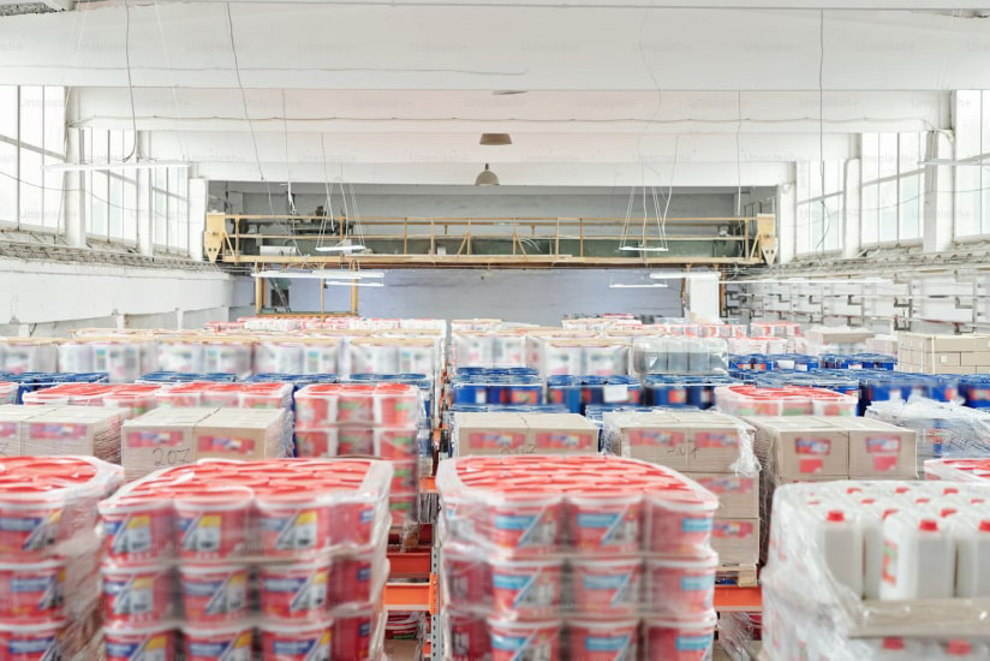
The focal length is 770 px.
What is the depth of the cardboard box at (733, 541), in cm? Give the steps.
Edges: (711, 541), (759, 541)
Real size ≈ 30.7 cm
Apparent size = 759 - 711 = 48 px
Distance from the camera = focal length × real size / apparent size = 770 × 30.7 / 48 = 492.5 cm
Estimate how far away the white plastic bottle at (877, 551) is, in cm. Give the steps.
Edges: (885, 506), (865, 597)
Real size ≈ 32.5 cm
Apparent size = √((885 - 865)² + (597 - 506)²) = 93 px
Distance from the camera = focal length × real size / apparent size = 770 × 32.5 / 93 = 269.1 cm
